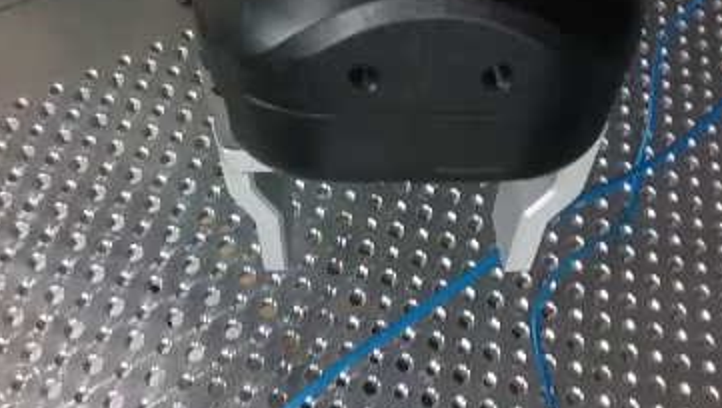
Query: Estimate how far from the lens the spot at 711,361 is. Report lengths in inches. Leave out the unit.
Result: 12.4
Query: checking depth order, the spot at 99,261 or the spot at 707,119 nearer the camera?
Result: spot at 99,261
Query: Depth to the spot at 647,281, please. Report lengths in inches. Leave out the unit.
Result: 13.2
